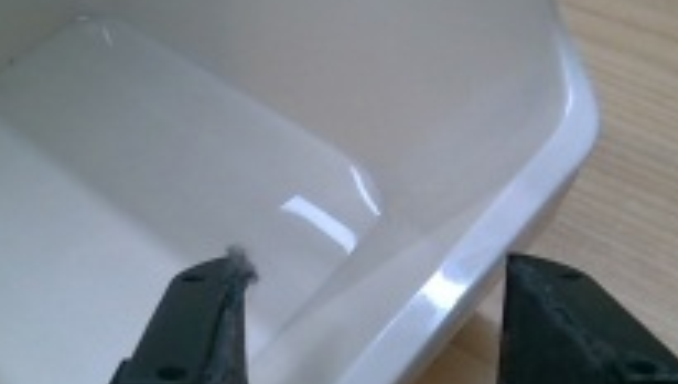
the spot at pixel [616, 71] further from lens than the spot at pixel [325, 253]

Yes

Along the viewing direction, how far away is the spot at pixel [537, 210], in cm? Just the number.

10.8

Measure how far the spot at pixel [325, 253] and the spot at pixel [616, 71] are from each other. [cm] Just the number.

9.7

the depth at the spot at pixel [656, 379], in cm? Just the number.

6.8

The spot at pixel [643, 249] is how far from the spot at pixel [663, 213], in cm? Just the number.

1.2

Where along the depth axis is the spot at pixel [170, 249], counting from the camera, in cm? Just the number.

17.2

